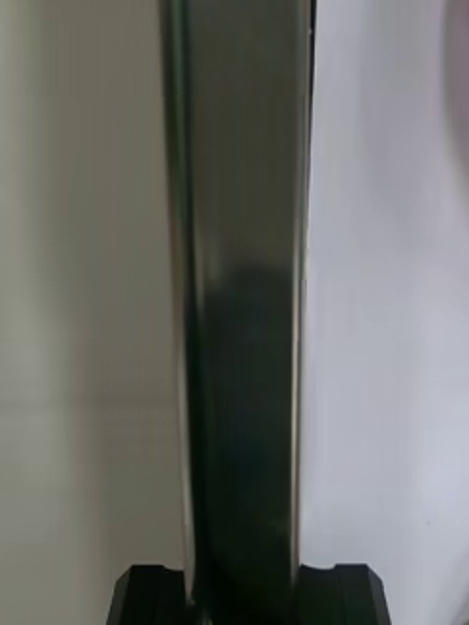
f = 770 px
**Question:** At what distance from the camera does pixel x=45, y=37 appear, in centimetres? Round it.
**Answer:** 11 cm or so.

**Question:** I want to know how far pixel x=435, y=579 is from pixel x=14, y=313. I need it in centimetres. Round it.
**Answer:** The distance is about 11 cm.

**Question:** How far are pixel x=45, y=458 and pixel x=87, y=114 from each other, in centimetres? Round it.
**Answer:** About 6 cm, straight-line.

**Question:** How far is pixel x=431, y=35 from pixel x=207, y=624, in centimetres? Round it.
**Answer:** Around 9 cm.

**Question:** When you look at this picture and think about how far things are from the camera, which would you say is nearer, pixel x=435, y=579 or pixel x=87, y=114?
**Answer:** Closer: pixel x=87, y=114

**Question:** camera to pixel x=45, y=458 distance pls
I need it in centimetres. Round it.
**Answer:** 14 cm, roughly.

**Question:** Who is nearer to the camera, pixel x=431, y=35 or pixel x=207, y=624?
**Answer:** Pixel x=207, y=624 is closer to the camera.

